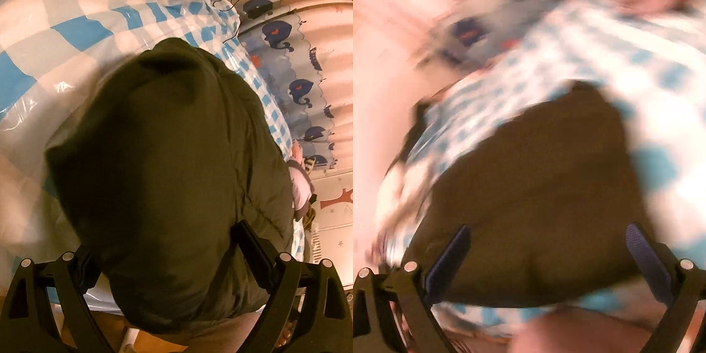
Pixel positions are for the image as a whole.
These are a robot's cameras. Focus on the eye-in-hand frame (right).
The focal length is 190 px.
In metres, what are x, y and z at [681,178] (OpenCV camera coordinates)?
(0.162, 0.004, 0.161)

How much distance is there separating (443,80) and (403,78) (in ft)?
1.19

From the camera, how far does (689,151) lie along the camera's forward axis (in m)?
0.16

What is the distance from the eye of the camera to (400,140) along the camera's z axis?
106.1 cm

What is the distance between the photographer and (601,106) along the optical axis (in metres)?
0.28

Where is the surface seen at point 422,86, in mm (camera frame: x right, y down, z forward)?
(-857, -692, 1222)

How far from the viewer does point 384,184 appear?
0.68 metres

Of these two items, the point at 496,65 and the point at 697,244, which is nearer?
the point at 697,244

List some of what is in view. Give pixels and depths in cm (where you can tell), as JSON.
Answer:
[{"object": "jacket", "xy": [541, 188]}, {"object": "checked sheet", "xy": [704, 150], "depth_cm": 14.7}]

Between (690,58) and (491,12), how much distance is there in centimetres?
106.3

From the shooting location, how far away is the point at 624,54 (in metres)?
0.31

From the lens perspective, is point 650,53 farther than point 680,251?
Yes

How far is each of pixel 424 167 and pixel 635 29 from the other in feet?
2.91

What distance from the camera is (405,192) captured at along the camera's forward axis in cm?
61.0

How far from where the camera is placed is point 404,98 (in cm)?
115.3

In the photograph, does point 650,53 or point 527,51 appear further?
point 527,51

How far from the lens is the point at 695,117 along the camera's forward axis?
0.17m

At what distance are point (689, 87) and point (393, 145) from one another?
138.1 cm
